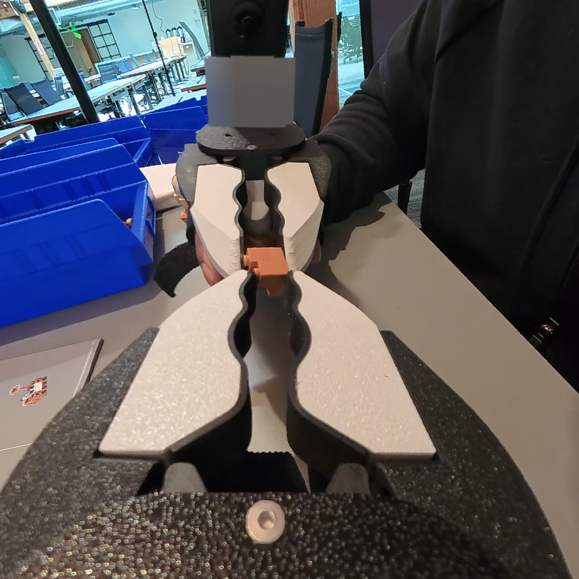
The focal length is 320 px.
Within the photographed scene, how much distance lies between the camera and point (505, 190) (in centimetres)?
24.2

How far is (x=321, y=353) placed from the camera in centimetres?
8.5

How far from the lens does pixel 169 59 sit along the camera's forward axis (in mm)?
4979

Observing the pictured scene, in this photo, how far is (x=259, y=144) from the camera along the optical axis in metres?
0.208

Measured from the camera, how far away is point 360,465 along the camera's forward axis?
0.198 feet

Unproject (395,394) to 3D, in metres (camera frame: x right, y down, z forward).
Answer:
(0.024, 0.024, 0.075)

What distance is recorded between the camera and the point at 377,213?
0.392m

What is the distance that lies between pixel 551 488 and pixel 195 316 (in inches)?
7.35

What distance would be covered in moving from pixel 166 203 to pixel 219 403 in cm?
48.2

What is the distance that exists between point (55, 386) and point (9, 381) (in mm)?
50

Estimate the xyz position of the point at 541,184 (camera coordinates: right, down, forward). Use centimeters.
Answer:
(15.3, -6.3, 21.2)

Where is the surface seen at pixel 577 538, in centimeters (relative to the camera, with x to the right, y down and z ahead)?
(12.3, 10.8, 14.2)

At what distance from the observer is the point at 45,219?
262mm

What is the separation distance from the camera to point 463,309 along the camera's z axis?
0.837 feet

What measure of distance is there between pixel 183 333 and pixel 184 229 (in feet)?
1.237

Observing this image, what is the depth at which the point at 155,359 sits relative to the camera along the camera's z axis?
0.265ft

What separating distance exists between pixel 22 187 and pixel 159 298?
0.934 feet
